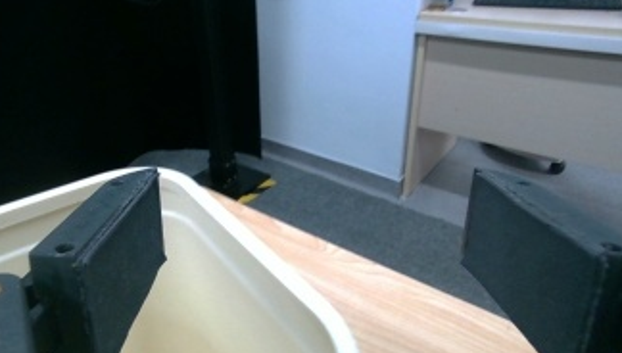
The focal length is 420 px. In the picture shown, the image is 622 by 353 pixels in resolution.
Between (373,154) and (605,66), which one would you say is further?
(373,154)

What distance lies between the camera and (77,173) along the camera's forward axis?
4.884 feet

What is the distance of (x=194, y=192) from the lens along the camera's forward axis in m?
0.201

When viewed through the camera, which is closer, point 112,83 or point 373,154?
point 112,83

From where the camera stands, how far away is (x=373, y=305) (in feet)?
1.705

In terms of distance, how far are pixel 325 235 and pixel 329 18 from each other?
2.675ft

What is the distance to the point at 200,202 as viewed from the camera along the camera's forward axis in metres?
0.195

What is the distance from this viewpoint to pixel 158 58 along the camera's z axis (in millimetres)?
1560

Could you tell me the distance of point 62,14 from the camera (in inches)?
47.92

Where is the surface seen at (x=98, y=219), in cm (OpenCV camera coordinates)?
(-3.9, 0.8, 7.4)

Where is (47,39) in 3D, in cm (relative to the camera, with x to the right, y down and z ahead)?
(-81.5, -42.4, 120.9)

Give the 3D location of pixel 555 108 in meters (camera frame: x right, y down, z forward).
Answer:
(0.729, -0.205, 1.297)

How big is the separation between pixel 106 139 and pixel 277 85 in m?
0.767

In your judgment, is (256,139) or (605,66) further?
(256,139)

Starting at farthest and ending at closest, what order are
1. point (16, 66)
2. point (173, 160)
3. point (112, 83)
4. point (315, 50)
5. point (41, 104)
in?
point (173, 160) > point (315, 50) > point (112, 83) > point (41, 104) > point (16, 66)

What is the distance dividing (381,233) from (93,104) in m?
1.138

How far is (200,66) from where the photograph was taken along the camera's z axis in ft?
5.069

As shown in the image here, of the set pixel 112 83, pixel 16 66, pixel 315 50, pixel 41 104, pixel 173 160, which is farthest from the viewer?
pixel 173 160

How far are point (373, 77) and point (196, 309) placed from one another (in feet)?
4.771

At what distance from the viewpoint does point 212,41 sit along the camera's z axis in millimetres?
1488

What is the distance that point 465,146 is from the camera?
2.085 meters

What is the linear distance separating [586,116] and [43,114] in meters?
1.668

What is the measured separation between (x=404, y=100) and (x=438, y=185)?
1.476 ft
